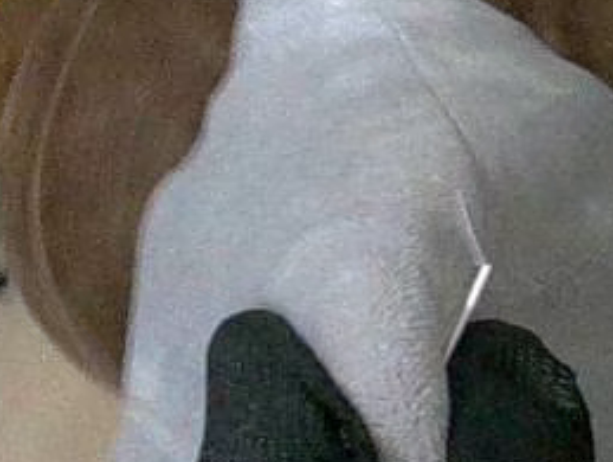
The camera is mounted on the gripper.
the spot at pixel x=401, y=185 → the spot at pixel x=569, y=242 length (centimeters):
5.2
additional distance the spot at pixel x=5, y=176 beyond the spot at pixel x=401, y=185 (centimeters):
43.6
true distance the spot at pixel x=559, y=266 to the spot at pixel x=391, y=181 (centimeters):
4.7
